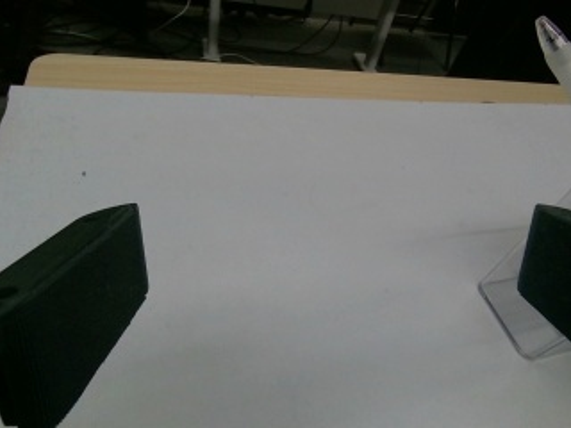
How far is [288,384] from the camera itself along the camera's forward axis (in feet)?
0.687

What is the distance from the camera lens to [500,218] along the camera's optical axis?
33.0 cm

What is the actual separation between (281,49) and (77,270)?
1.827 metres

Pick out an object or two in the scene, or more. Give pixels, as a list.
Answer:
- clear holder (521, 298)

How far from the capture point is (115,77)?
1.291 ft

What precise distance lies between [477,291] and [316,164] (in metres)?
0.161

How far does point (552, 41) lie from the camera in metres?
0.169

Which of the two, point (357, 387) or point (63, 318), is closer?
point (63, 318)

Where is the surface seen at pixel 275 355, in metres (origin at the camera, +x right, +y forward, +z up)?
(-0.005, 0.218, -0.080)

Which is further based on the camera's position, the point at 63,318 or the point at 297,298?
the point at 297,298

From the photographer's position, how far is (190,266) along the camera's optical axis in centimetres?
24.7

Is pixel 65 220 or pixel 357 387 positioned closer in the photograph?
pixel 357 387

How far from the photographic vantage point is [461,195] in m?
0.342

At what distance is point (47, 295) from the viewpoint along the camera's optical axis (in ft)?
0.211

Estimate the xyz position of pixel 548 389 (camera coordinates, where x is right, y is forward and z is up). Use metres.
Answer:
(0.164, 0.231, -0.110)

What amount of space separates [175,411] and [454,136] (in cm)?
36.3

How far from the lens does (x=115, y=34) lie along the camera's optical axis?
155.8 cm

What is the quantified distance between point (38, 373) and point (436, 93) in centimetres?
53.0
